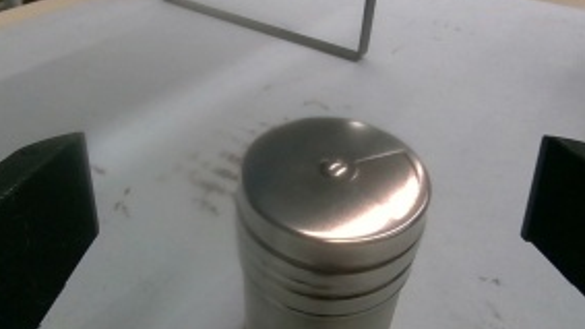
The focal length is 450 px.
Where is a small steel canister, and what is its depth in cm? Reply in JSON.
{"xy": [331, 249], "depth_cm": 8.0}
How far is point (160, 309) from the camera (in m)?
0.15
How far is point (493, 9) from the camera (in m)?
0.39
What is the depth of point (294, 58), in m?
0.31
